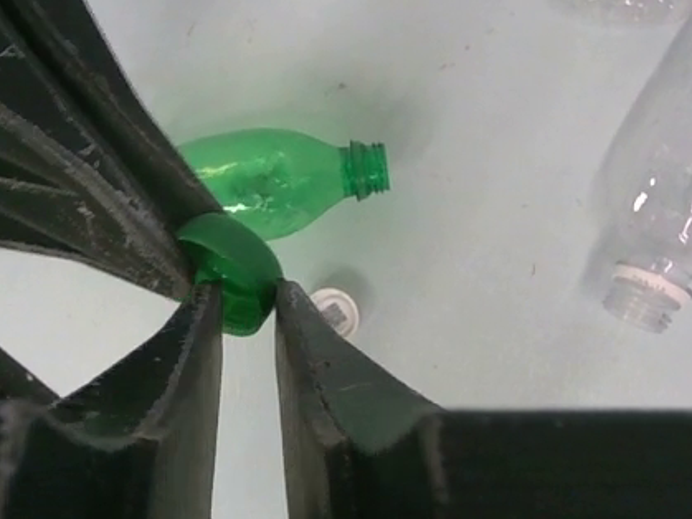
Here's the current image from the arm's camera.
Q: Would a student be correct in claiming the camera is closer to the green bottle at 274,180 than to the green cap at 228,252?
A: no
Q: In a vertically flipped version of this photo, is the green cap at 228,252 on the right or left?
A: left
Q: Panning which way, left or right, would carry the green cap at 228,252 out of view before it ever reaches the centre?
A: right
